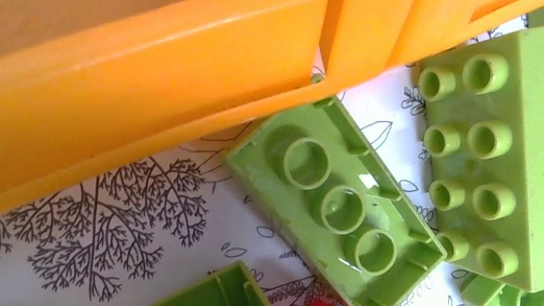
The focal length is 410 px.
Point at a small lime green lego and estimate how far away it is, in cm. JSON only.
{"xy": [493, 134], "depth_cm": 9.8}
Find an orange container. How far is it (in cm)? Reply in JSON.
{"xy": [48, 70], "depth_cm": 5.7}
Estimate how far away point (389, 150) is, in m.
0.122
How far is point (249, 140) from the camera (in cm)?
10.0
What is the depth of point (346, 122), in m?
0.104
